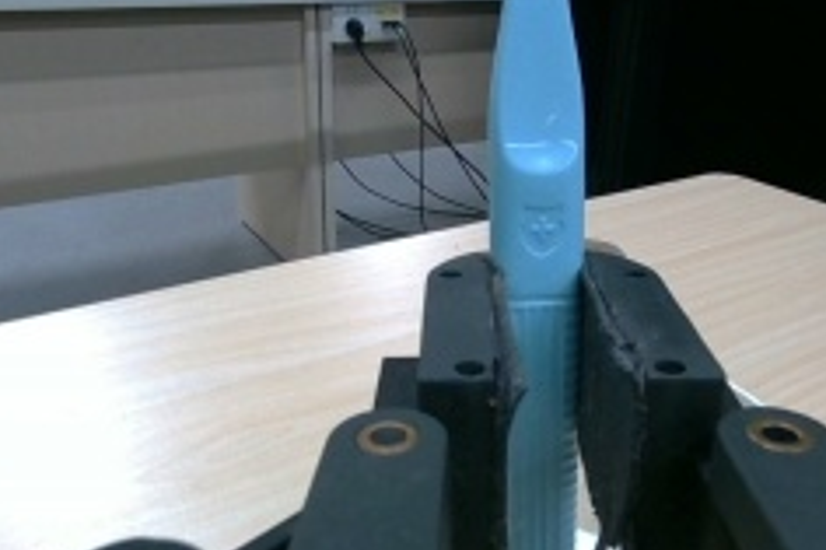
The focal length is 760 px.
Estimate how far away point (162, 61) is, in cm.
139.8
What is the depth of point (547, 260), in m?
0.096
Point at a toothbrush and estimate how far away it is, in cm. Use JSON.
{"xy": [533, 278], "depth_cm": 9.7}
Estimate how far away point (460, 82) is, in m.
1.830
